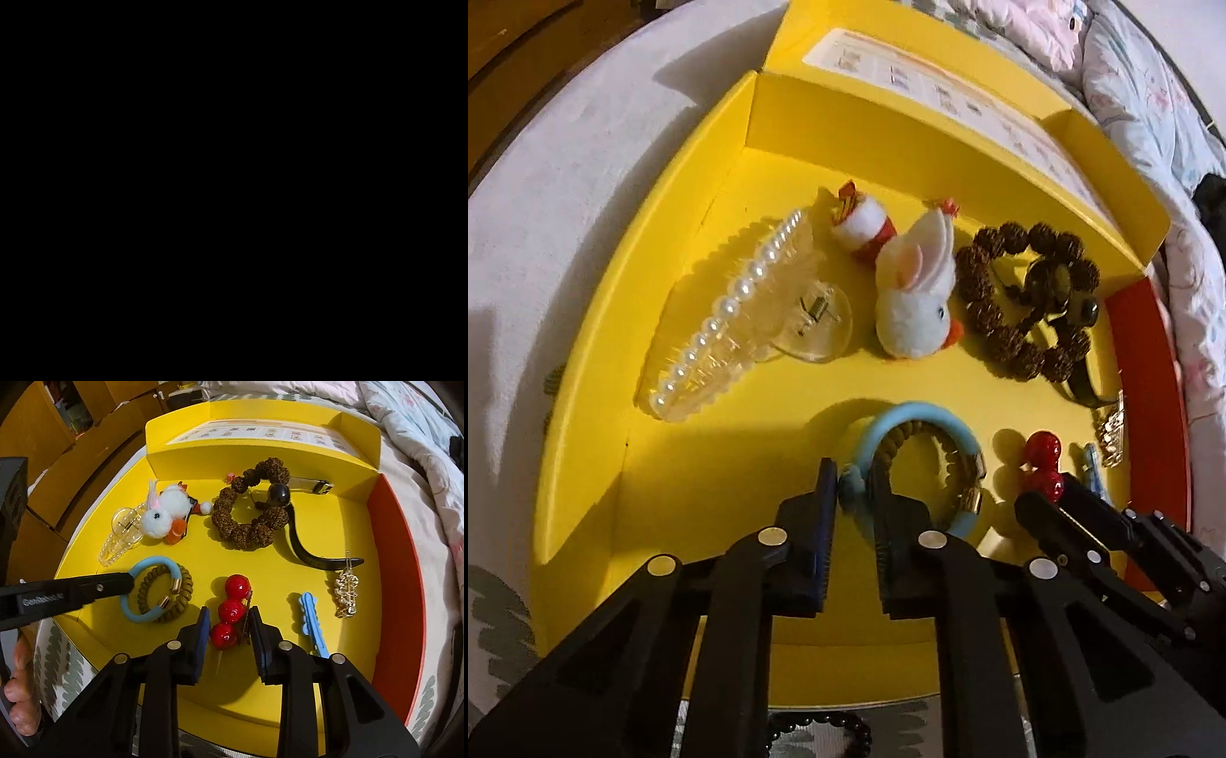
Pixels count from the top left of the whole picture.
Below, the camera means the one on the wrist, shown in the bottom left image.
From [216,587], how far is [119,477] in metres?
0.349

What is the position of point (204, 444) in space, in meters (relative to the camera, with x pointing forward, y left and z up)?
(0.188, 0.031, 0.156)

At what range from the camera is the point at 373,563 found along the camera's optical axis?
0.439ft

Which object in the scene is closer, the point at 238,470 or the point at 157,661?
the point at 157,661

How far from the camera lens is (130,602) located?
0.513ft

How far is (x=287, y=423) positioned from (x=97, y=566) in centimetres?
39.7

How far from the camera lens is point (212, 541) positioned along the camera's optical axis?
0.172m

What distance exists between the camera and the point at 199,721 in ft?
0.263

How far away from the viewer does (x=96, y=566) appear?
0.617ft

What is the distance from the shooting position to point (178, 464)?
22.1 centimetres

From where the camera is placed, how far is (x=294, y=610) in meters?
0.128

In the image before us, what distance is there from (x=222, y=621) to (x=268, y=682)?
0.060m

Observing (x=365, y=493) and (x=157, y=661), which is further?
(x=365, y=493)

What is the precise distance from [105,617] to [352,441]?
433 millimetres

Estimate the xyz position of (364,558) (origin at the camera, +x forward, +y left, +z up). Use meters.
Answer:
(0.138, -0.131, 0.009)

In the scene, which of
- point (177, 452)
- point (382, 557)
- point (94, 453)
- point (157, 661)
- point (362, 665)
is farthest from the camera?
point (94, 453)

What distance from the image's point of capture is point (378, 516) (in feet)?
0.457
